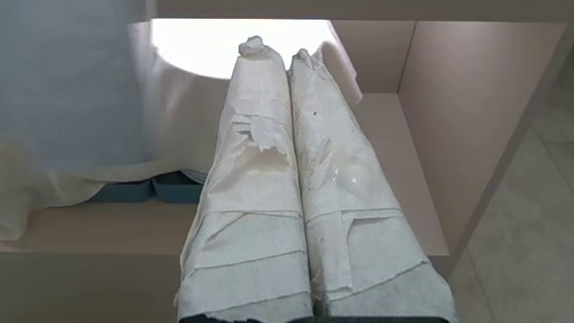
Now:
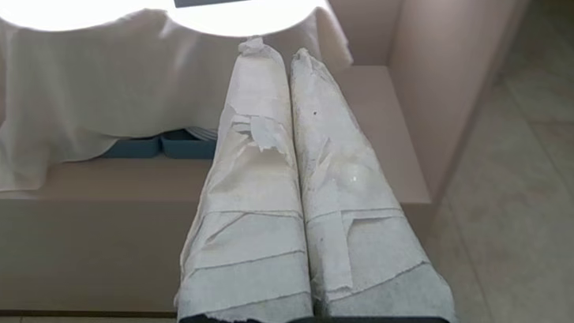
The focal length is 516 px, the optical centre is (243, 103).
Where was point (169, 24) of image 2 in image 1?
[160, 64]
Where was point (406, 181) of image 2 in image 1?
[421, 228]
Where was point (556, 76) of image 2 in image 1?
[571, 92]
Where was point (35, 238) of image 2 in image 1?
[17, 289]
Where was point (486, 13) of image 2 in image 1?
[519, 58]
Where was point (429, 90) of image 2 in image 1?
[447, 130]
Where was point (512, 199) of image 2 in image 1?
[527, 228]
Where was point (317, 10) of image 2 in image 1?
[324, 45]
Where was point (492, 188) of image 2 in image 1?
[506, 216]
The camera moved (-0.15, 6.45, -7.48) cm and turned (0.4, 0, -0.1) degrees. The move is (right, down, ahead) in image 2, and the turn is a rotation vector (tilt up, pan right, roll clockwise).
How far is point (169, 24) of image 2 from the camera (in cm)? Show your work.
Same point in image 1: (160, 64)
Lens distortion: small
Without the rotation = (160, 64) rotated by (-0.4, 0, 0.1) degrees = (160, 67)
Disparity in y = 67 - 24 = 43 px
Pixels from centre = 67 - 103 = -36 px
Depth = (focal length × move down - pixels from centre × move ahead) / disparity = (516 × 6.45 - (-36) × (-7.48)) / 43 = (3328.2 - 269.28) / 43 = 3058.92 / 43 = 71.1 cm
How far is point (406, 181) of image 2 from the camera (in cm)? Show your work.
Same point in image 1: (421, 228)
Lens distortion: small
Without the rotation = (421, 228) rotated by (-0.4, 0, 0.1) degrees = (421, 232)
Disparity in y = 232 - 181 = 51 px
Pixels from centre = 232 - 103 = 129 px
Depth = (focal length × move down - pixels from centre × move ahead) / disparity = (516 × 6.45 - 129 × (-7.48)) / 51 = (3328.2 - (-964.92)) / 51 = 4293.12 / 51 = 84.2 cm
